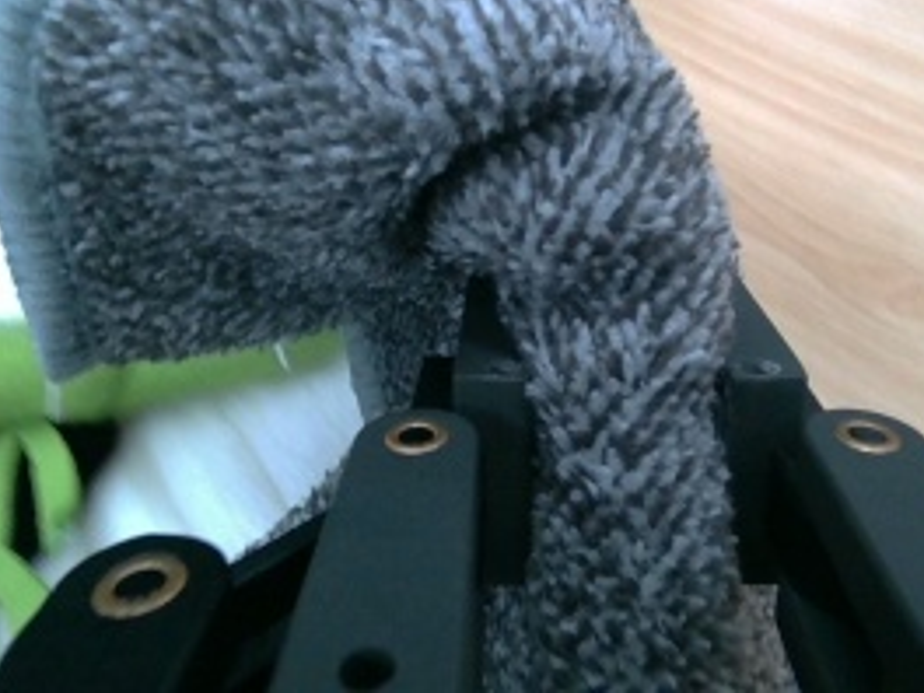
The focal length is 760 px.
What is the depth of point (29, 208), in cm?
8.4
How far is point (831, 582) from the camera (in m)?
0.066
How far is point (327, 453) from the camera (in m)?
0.242
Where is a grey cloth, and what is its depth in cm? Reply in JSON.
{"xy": [316, 89], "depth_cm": 7.6}
